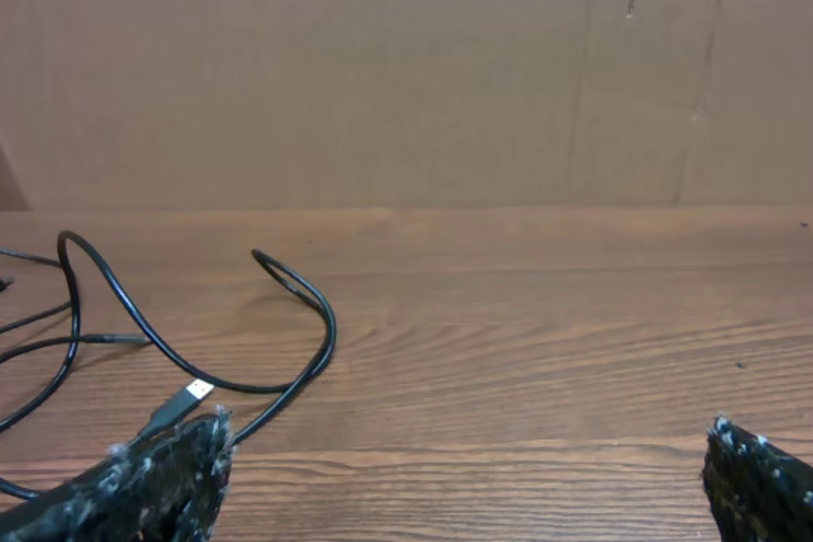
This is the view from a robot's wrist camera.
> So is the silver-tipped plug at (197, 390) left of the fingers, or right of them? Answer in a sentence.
In this image, the silver-tipped plug at (197, 390) sits on the gripper's left.
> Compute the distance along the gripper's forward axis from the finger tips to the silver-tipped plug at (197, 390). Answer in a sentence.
For the fingertips to be even with the silver-tipped plug at (197, 390), the arm must advance 18.8 cm.
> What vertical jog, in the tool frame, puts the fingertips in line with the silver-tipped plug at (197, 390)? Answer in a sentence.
The up/down move of the end effector in its own frame that lines it up with the silver-tipped plug at (197, 390) is 14.5 cm down.
